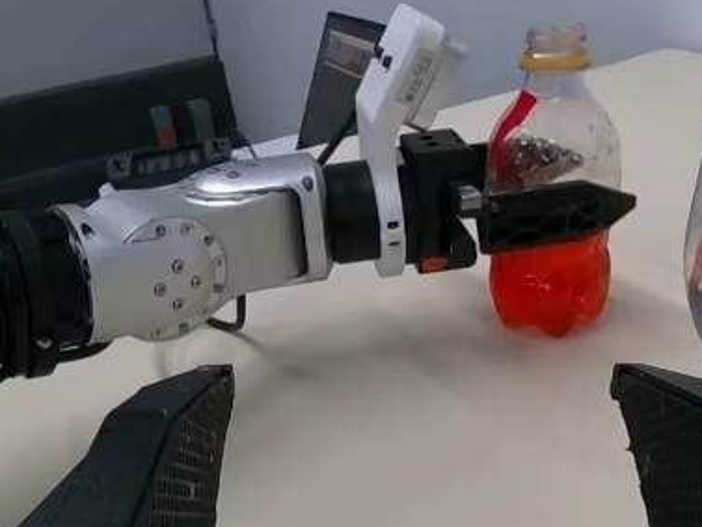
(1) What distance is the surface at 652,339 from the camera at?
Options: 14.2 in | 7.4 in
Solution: 14.2 in
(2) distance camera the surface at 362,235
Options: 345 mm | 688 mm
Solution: 345 mm
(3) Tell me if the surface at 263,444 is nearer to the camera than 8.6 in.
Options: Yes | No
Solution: No
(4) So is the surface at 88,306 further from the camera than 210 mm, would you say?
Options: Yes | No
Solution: Yes
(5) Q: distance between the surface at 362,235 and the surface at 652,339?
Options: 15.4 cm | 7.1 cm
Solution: 15.4 cm
